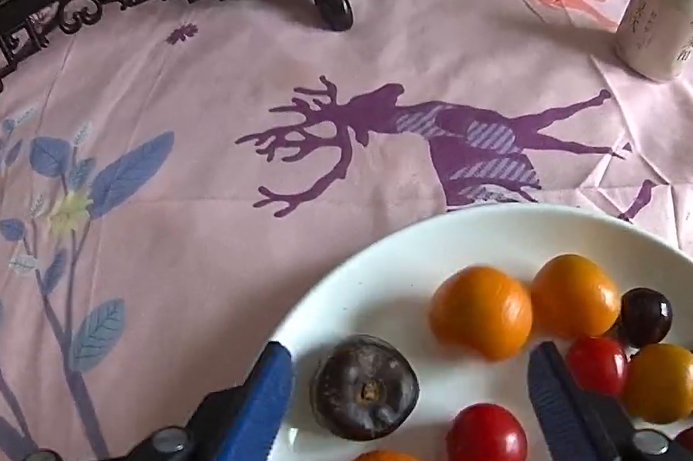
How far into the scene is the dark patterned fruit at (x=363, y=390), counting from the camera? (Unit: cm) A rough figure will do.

16 cm

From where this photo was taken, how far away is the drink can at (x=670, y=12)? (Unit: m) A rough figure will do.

0.28 m

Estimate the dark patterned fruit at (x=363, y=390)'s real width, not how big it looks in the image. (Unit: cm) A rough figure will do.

4 cm

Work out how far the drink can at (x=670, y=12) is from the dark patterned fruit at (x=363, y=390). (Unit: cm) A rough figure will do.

32 cm

